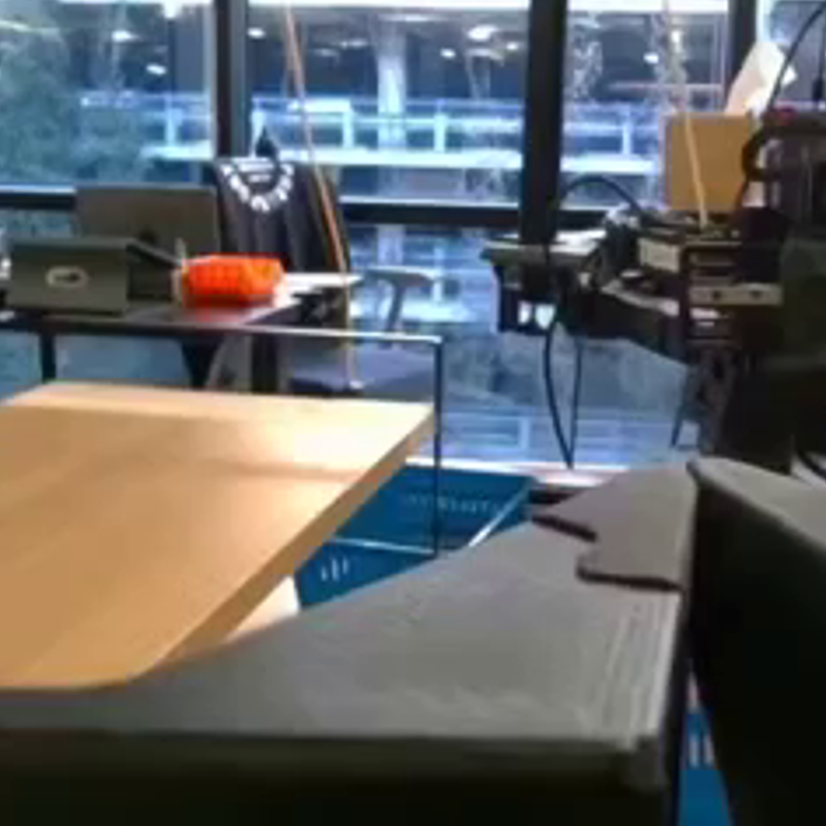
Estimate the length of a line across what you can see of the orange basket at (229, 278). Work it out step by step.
Physical size ≈ 22.3 cm
Edge pixels: (183, 280), (281, 280)
Apparent size = 281 - 183 = 98 px
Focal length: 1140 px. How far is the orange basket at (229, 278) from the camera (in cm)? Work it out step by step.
Distance = focal length · physical size / apparent size = 1140 · 22.3 / 98 = 259.4 cm
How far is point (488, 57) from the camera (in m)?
3.050
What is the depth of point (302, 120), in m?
3.095
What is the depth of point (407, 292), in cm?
320.8
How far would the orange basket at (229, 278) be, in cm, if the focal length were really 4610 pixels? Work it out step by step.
Distance = focal length · physical size / apparent size = 4610 · 22.3 / 98 = 1049.0 cm
